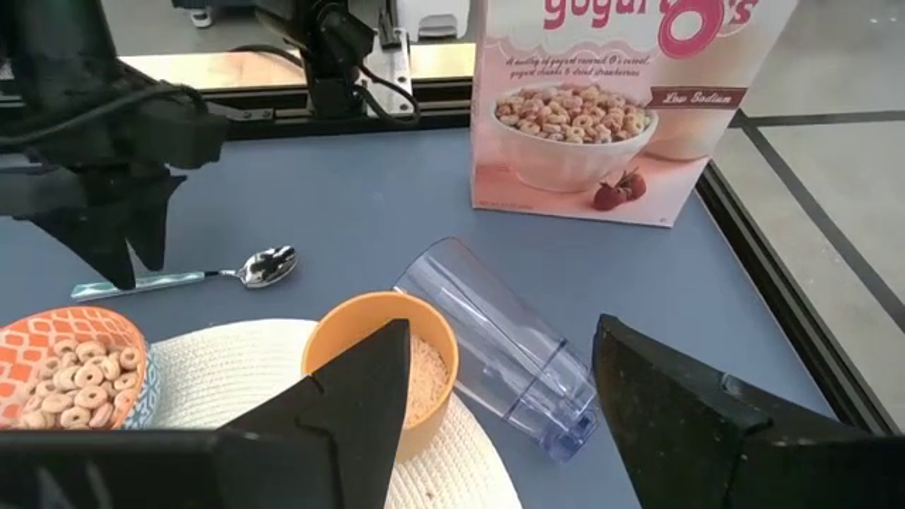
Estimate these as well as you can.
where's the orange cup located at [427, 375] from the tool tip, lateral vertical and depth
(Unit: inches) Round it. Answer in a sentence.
Relative to the jaws and in their own frame, the orange cup located at [427, 375] is 1 inch to the left, 4 inches down and 5 inches forward.
